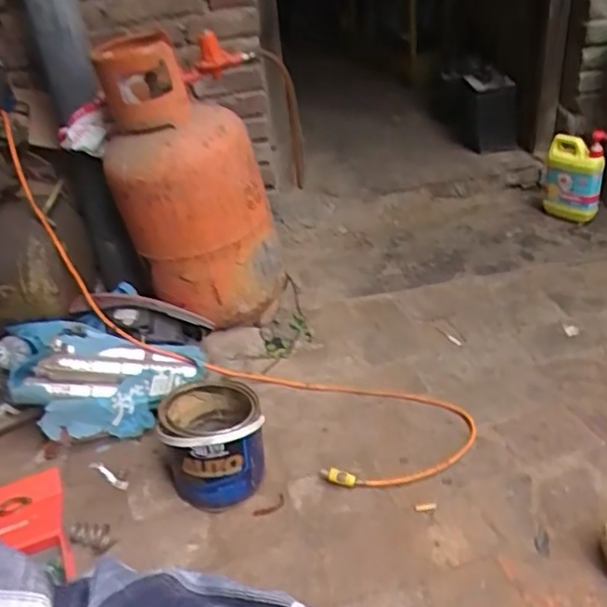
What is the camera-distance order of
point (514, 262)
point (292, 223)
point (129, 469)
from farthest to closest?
point (292, 223)
point (514, 262)
point (129, 469)

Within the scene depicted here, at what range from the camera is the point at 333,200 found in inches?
71.98

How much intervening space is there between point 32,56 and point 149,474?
1005 mm

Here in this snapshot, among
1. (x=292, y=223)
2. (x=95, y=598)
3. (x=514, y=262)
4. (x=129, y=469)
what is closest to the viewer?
(x=95, y=598)

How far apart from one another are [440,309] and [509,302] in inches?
6.20

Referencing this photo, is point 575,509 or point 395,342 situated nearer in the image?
point 575,509

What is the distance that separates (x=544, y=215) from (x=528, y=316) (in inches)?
17.34

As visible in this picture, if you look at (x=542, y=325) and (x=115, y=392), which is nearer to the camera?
(x=115, y=392)

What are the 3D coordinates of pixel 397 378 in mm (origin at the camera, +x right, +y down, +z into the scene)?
(192, 152, 1269)

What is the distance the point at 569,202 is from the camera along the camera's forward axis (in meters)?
1.63

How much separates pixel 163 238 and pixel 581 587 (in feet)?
3.06

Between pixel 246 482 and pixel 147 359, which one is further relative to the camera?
pixel 147 359

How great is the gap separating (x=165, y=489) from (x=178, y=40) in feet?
3.12

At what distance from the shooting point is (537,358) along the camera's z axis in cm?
127.1

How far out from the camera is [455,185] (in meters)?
1.80

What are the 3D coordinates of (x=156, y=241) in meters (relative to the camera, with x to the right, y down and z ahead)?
(-0.299, -0.126, 1.267)

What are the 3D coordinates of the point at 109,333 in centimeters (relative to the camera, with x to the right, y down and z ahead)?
(-38.8, 6.0, 124.2)

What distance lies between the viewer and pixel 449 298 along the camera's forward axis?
1.49m

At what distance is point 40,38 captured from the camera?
4.191ft

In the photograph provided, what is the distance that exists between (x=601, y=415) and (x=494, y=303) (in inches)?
14.27

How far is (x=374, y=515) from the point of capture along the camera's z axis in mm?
986

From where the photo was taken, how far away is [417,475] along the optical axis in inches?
40.54

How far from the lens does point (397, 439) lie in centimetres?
112.2
